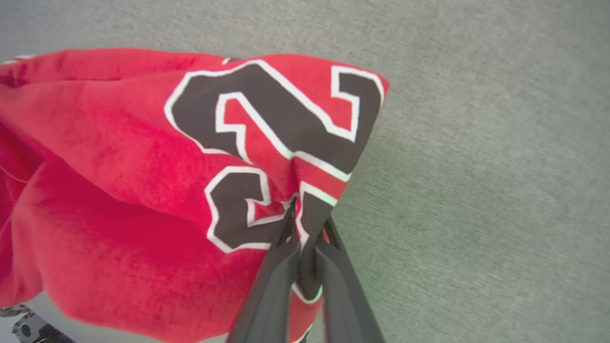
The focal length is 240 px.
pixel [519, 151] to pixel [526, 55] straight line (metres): 0.053
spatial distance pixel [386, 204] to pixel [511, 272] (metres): 0.077
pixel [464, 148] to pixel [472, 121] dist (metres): 0.015
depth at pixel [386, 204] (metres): 0.126
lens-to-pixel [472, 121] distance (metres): 0.122
